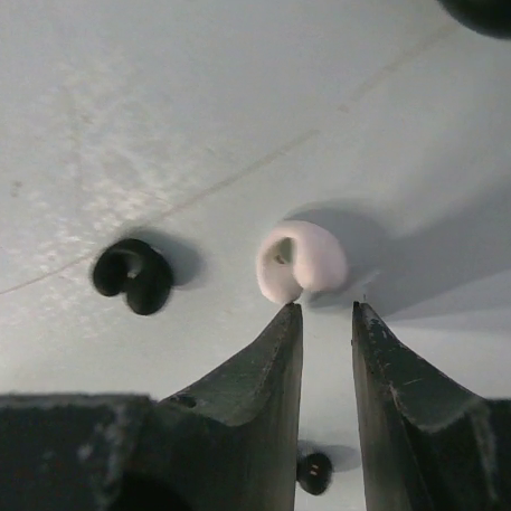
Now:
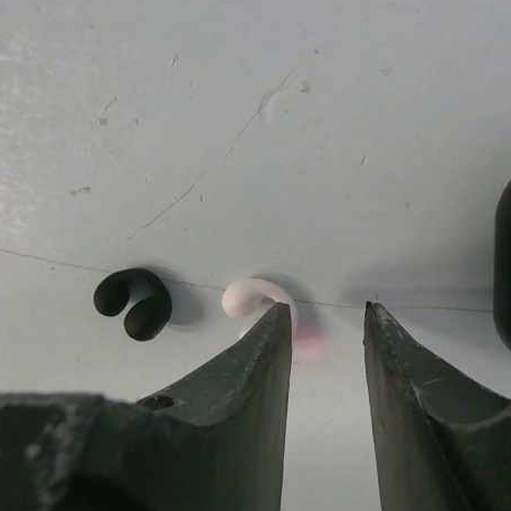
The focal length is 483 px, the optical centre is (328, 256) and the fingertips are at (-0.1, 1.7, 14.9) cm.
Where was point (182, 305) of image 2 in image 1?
[182, 266]
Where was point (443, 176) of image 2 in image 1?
out of view
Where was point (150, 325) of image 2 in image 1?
[150, 299]
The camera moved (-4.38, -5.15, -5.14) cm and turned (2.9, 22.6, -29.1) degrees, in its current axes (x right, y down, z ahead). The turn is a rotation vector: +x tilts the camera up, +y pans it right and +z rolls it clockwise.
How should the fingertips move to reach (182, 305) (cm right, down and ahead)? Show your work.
In image 1: (182, 266)
Lens distortion: small
Without the rotation = (182, 266) rotated by (-2.9, -22.6, 29.1) degrees = (-47, 151)
Parallax in x = -47 − 182 = -229 px
Pixels from centre = -47 − 328 = -375 px
Depth = (focal length × move right − pixels from centre × move ahead) / parallax = (483 × (-4.38) − (-375) × (-5.14)) / (-229) = (-2115.54 − 1927.5) / (-229) = -4043.04 / (-229) = 17.7 cm
Right of the camera = (x − centre x) × depth / focal length = (182 − 328) × 17.7 / 483 = -5.4 cm
Down from the camera = (y − centre y) × depth / focal length = (305 − 256) × 17.7 / 483 = 1.8 cm
Offset = (right, down, depth) − fingertips = (-5.4, 1.8, 17.7) − (-0.1, 1.7, 14.9) = (-5.3, 0.1, 2.8) cm
Would the fingertips close on that exact spot? no
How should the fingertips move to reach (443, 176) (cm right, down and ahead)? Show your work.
In image 1: out of view, so can't triangulate
Depth ≈ 14.0 cm
Right of the camera = (x − centre x) × depth / focal length = (443 − 328) × 14.0 / 483 = 3.3 cm
Down from the camera = (y − centre y) × depth / focal length = (176 − 256) × 14.0 / 483 = -2.3 cm
Offset = (right, down, depth) − fingertips = (3.3, -2.3, 14.0) − (-0.1, 1.7, 14.9) = (3.4, -4.0, -0.9) cm
Would the fingertips close on that exact spot? no
